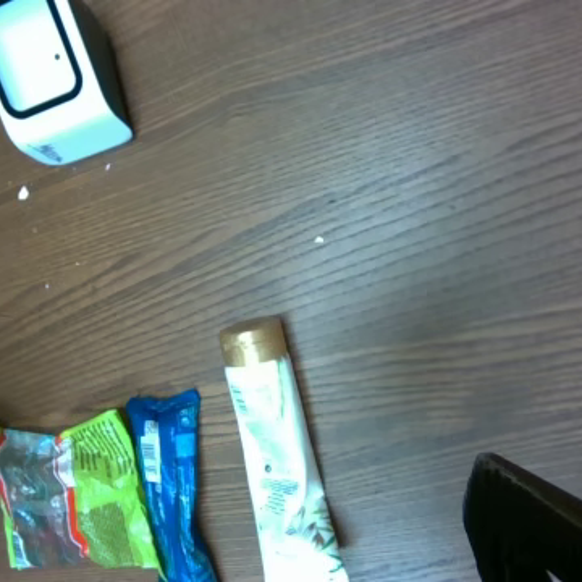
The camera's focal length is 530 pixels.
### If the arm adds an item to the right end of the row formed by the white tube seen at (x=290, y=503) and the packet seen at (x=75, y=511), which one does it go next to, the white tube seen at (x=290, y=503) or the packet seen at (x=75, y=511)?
the white tube

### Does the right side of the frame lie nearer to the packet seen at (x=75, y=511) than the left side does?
no

